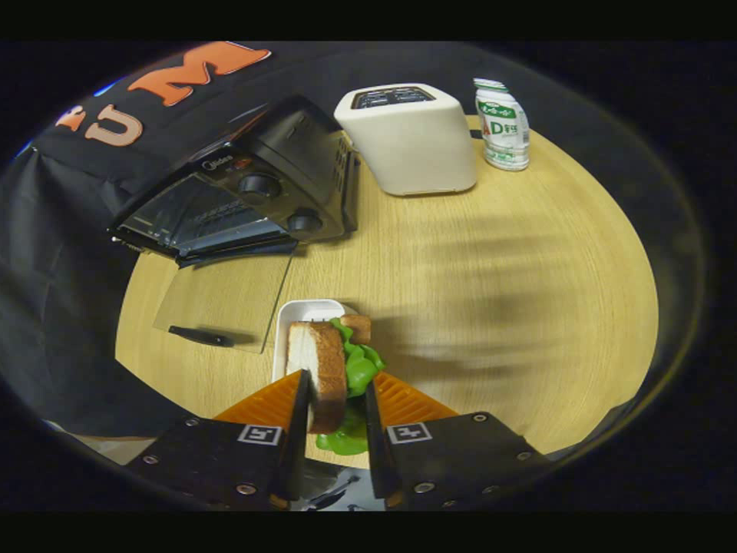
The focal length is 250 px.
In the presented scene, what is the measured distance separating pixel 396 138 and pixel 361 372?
0.240 metres

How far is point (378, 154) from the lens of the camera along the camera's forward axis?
0.798 ft

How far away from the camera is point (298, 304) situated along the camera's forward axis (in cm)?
23.7

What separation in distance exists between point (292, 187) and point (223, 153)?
70mm

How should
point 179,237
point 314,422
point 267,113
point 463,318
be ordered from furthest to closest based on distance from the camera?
point 179,237
point 463,318
point 267,113
point 314,422

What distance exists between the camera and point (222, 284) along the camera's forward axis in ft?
1.150

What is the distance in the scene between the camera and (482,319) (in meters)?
0.225

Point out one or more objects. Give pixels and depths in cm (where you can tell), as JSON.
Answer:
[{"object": "small white bottle", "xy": [502, 125]}, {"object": "white pop-up toaster", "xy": [409, 138], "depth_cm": 21.7}, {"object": "round wooden table", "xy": [513, 307], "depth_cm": 22.0}]

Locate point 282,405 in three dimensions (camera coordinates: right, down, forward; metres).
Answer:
(-0.036, 0.065, 0.092)

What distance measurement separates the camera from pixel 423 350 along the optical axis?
0.231 metres

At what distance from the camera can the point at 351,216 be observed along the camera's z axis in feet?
0.976

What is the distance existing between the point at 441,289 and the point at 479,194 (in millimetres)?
153

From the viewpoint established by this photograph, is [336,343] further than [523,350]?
No

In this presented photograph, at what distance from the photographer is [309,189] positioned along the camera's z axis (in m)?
0.212

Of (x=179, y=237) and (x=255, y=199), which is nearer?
(x=255, y=199)

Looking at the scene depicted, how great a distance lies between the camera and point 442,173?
0.862ft

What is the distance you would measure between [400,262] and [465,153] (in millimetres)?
161

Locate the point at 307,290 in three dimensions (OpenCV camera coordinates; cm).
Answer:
(-7.3, 1.9, 29.7)
